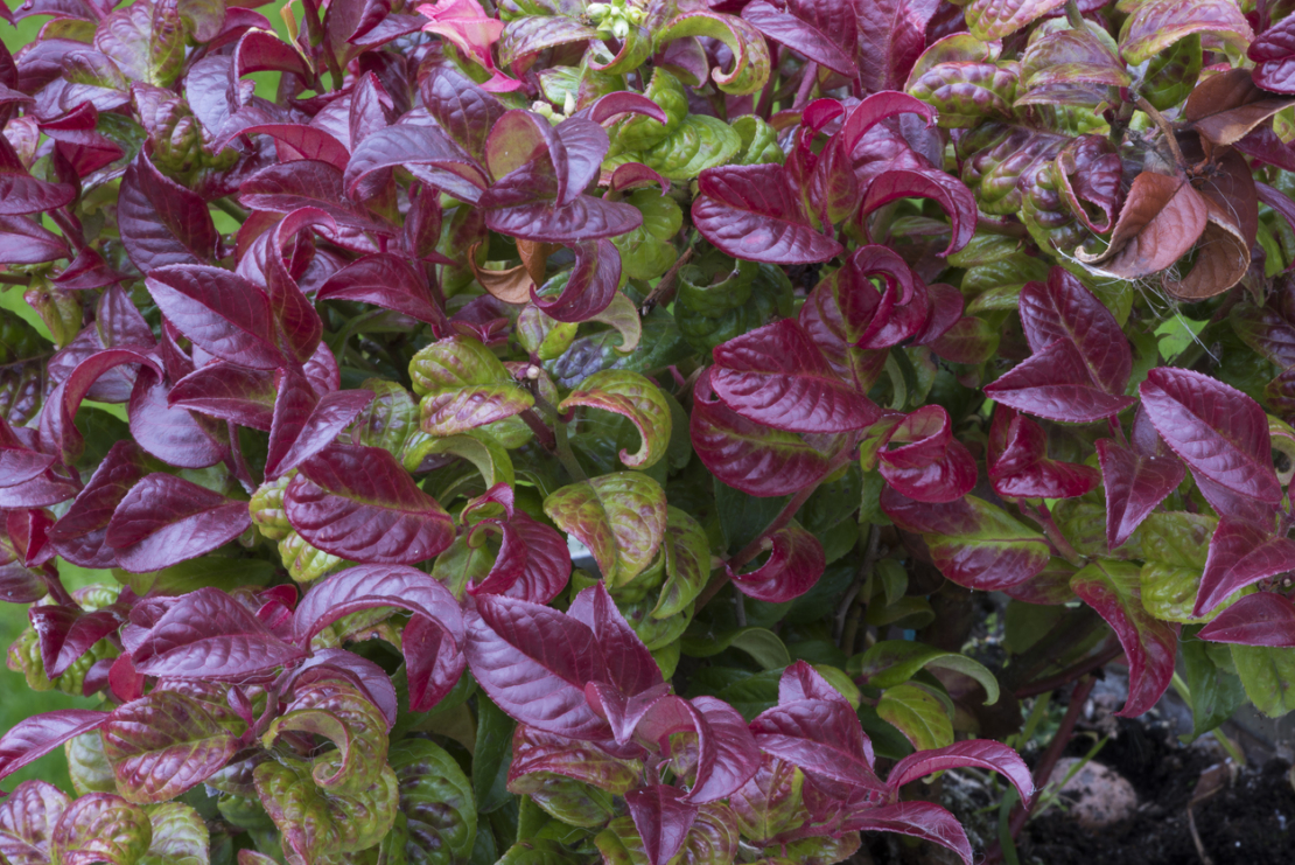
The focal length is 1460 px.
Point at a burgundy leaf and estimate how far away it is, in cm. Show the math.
Pixel: (208, 640)
Edges: (124, 632), (305, 653)
Size in the image = √((305 − 124)² + (653 − 632)²) = 182 px
Physical size ≈ 5.8 cm
Distance from the camera = focal length × physical size ÷ size in the image = 1460 × 5.8 ÷ 182 = 46.5 cm
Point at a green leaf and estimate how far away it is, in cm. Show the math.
Pixel: (915, 660)
Edges: (860, 658), (998, 679)
Size in the image = √((998 − 860)² + (679 − 658)²) = 140 px
Physical size ≈ 6.0 cm
Distance from the camera = focal length × physical size ÷ size in the image = 1460 × 6.0 ÷ 140 = 62.6 cm
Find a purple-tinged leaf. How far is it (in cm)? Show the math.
Pixel: (376, 595)
Edges: (296, 605), (454, 595)
Size in the image = √((454 − 296)² + (605 − 595)²) = 158 px
Physical size ≈ 5.1 cm
Distance from the camera = focal length × physical size ÷ size in the image = 1460 × 5.1 ÷ 158 = 47.1 cm
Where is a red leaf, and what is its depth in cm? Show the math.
Pixel: (365, 508)
Edges: (293, 481), (452, 541)
Size in the image = √((452 − 293)² + (541 − 481)²) = 170 px
Physical size ≈ 5.7 cm
Distance from the camera = focal length × physical size ÷ size in the image = 1460 × 5.7 ÷ 170 = 49.0 cm
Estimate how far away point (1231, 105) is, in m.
0.490
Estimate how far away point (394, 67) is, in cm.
61.4
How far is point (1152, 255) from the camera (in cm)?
47.7
